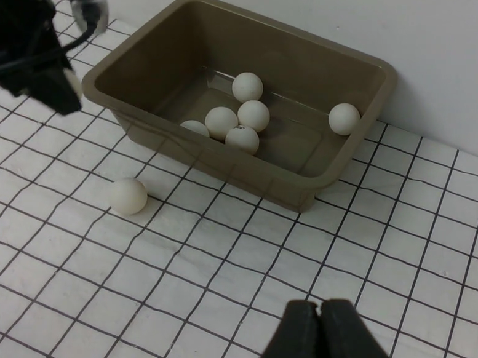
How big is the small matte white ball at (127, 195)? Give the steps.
Physical size ≈ 3.9 cm
Edges: (127, 178), (127, 214)
Size in the image = 214 - 178 = 36 px
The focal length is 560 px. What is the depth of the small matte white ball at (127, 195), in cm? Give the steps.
Depth = focal length · physical size / size in the image = 560 · 3.9 / 36 = 60.7 cm
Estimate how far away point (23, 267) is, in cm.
56.4
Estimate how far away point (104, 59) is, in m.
0.644
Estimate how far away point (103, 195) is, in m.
0.627
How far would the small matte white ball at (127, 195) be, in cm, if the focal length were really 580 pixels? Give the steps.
Depth = focal length · physical size / size in the image = 580 · 3.9 / 36 = 62.8 cm
